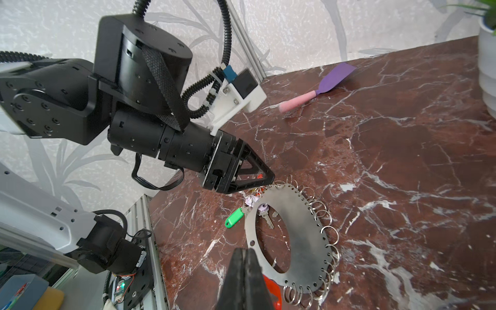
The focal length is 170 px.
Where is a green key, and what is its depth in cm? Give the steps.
Location: (236, 215)
Endpoints: (225, 226), (241, 210)
Span in the image = √((241 − 225)² + (226 − 210)²) = 23 px
Real span ≈ 4.7 cm
Distance = focal length × real span / span in the image = 170 × 4.7 / 23 = 34.7 cm
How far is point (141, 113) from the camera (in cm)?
18.7
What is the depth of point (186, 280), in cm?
33.0
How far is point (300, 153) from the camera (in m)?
0.376
